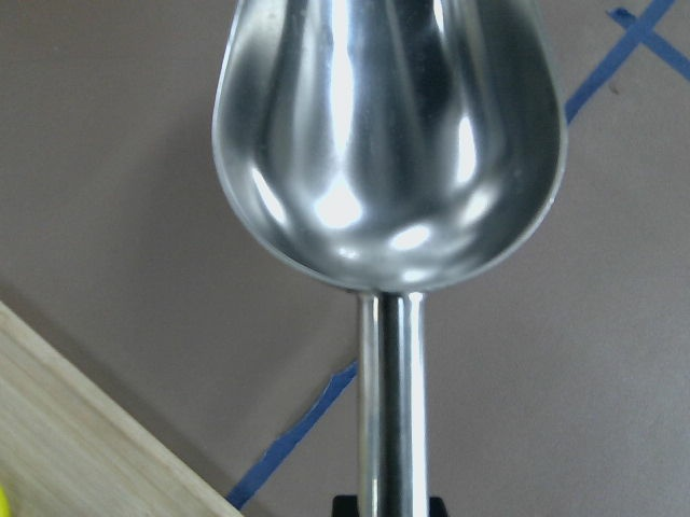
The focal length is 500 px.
1. please estimate depth for point (436, 149)
Depth: 156 millimetres.
2. what is distance of point (25, 354) to the camera
Estimated at 243 millimetres.
3. What depth would a depth sensor at the camera report for point (133, 376)?
About 259 millimetres.
4. Estimate how far from the lens point (599, 70) is.
Approximately 278 millimetres.
5. Give the 3D distance separating point (599, 70) and point (81, 249).
They're about 300 millimetres apart.
6. Of the two, point (471, 209) and point (634, 54), which is closest to the camera?
It's point (471, 209).
